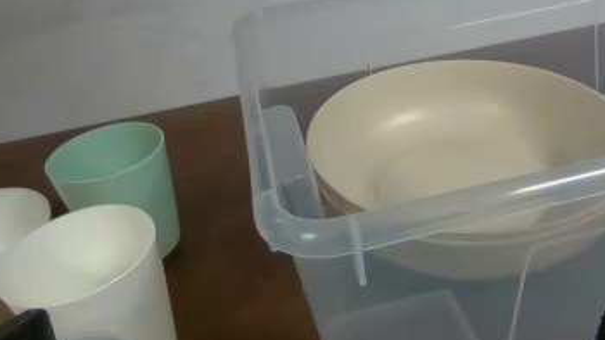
I'm trying to figure out if the spot at pixel (218,199) or the spot at pixel (42,68) is closer to the camera. Which?
the spot at pixel (218,199)
Distance between the spot at pixel (42,68) and the spot at pixel (325,304) please
approximately 506mm
does the spot at pixel (433,83) sit closer to the lens than the spot at pixel (325,304) does
no
How far from the camera would you say the spot at pixel (197,57) is?
approximately 616mm
how far away is the spot at pixel (218,199) from the spot at pixel (507,90)
approximately 245mm
Compute the norm of the vector from the spot at pixel (433,83) to the spot at pixel (197,57).
approximately 290mm
how far past the spot at pixel (559,240) is the spot at pixel (507,90), depth-wise
approximately 203mm
